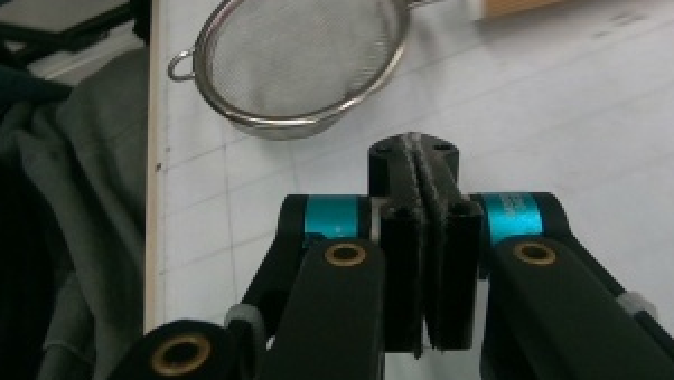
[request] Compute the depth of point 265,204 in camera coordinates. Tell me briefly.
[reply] Approximately 0.154 metres.
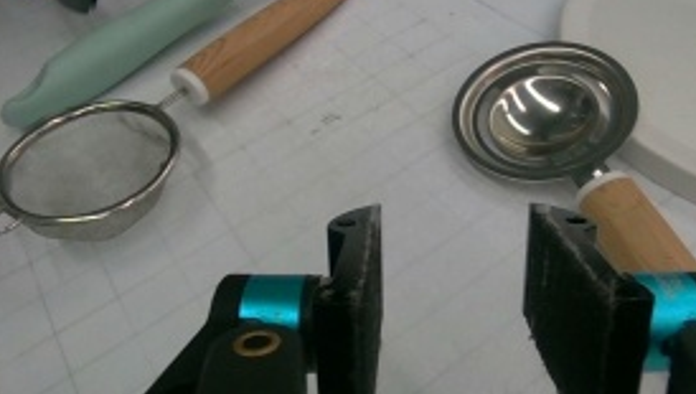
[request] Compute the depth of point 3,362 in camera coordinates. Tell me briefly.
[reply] Approximately 0.202 metres.
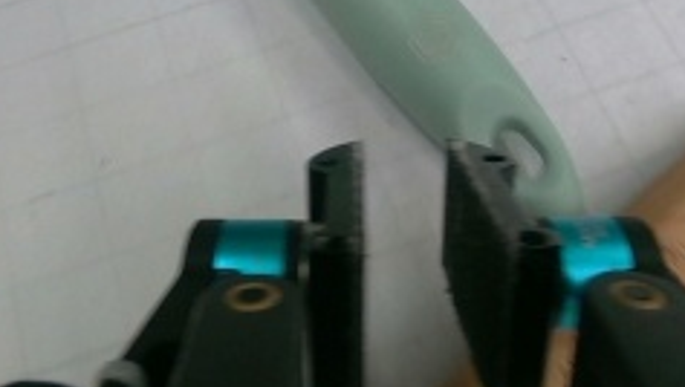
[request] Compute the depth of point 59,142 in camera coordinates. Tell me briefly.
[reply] Approximately 0.154 metres.
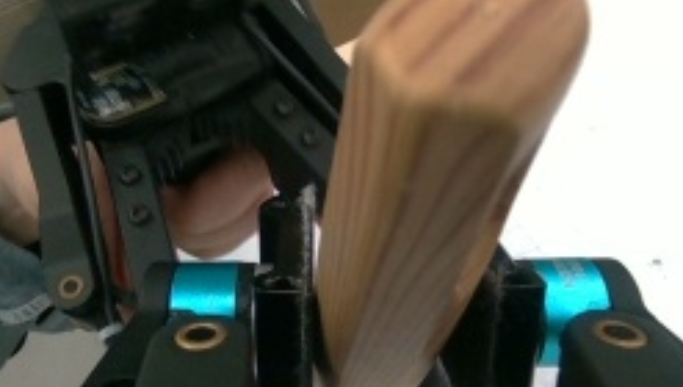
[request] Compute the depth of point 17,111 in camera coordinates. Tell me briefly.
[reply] Approximately 0.144 metres.
